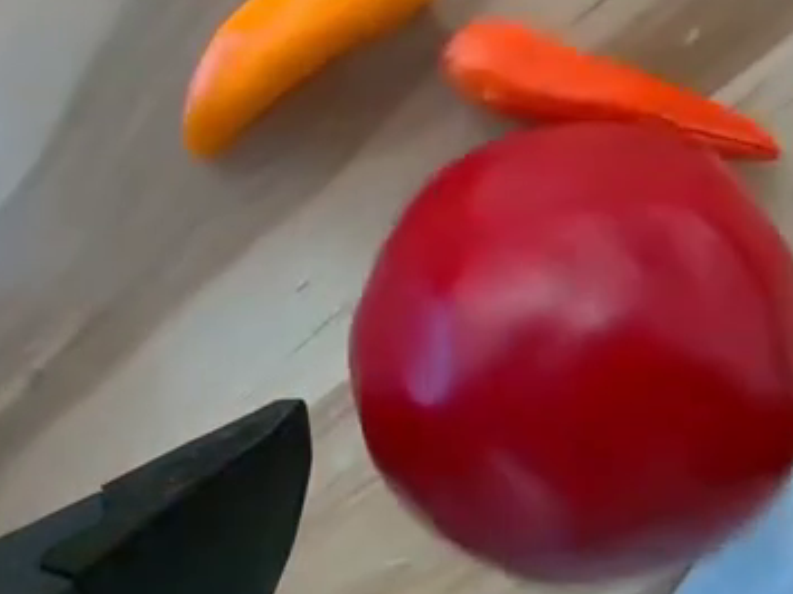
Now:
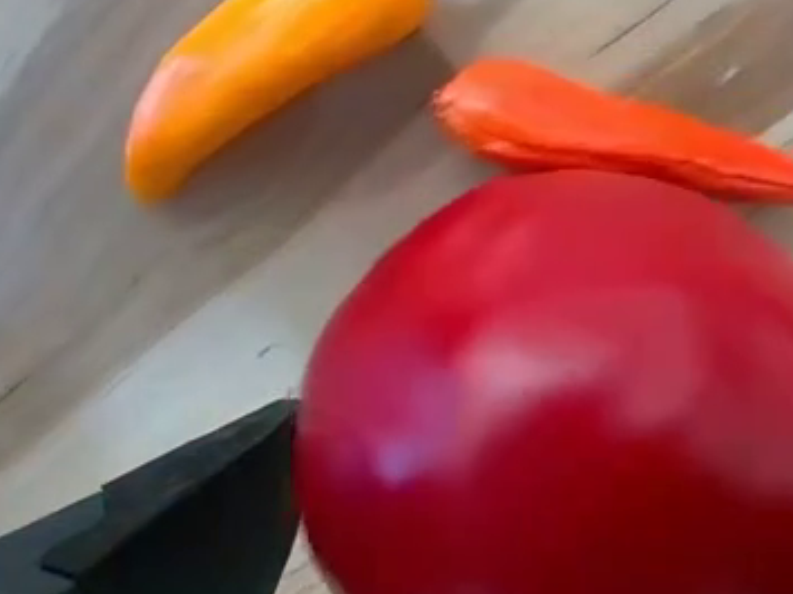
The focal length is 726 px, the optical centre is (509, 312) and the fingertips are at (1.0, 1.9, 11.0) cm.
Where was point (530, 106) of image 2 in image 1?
[522, 65]
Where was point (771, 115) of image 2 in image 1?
[729, 72]
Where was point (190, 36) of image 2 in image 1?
[236, 17]
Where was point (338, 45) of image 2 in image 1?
[358, 20]
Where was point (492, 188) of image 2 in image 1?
[493, 146]
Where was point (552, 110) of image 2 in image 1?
[542, 69]
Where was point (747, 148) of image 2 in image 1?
[705, 106]
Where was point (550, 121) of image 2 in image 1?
[540, 79]
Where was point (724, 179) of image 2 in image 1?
[685, 133]
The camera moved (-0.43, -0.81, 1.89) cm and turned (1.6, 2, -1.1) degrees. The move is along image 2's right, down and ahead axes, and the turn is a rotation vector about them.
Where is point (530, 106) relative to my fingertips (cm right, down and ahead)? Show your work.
In image 1: (522, 65)
Lens distortion: small
Corrected for the turn = (522, 65) rotated by (-1.6, -2, 1.1) degrees = (501, 87)
Disparity in x = 501 - 530 = -29 px
Pixels from centre = 501 - 509 = -8 px
Depth = (focal length * move right - pixels from centre * move ahead) / disparity = (726 * (-0.43) - (-8) * 1.89) / (-29) = (-312.18 - (-15.12)) / (-29) = -297.06 / (-29) = 10.2 cm
Right of the camera = (x - centre x) * depth / focal length = (530 - 509) * 10.2 / 726 = 0.3 cm
Down from the camera = (y - centre y) * depth / focal length = (106 - 312) * 10.2 / 726 = -2.9 cm
Offset = (right, down, depth) - fingertips = (0.3, -2.9, 10.2) - (1.0, 1.9, 11.0) = (-0.7, -4.8, -0.8) cm
Is that point where the fingertips would close? no
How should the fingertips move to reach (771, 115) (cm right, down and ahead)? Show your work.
In image 1: (729, 72)
Lens distortion: small
Corrected for the turn = (729, 72) rotated by (-1.6, -2, 1.1) degrees = (704, 100)
Disparity in x = 704 - 771 = -67 px
Pixels from centre = 704 - 509 = 195 px
Depth = (focal length * move right - pixels from centre * move ahead) / disparity = (726 * (-0.43) - 195 * 1.89) / (-67) = (-312.18 - 368.55) / (-67) = -680.73 / (-67) = 10.2 cm
Right of the camera = (x - centre x) * depth / focal length = (771 - 509) * 10.2 / 726 = 3.7 cm
Down from the camera = (y - centre y) * depth / focal length = (115 - 312) * 10.2 / 726 = -2.8 cm
Offset = (right, down, depth) - fingertips = (3.7, -2.8, 10.2) - (1.0, 1.9, 11.0) = (2.7, -4.7, -0.8) cm
Is that point where the fingertips would close? no
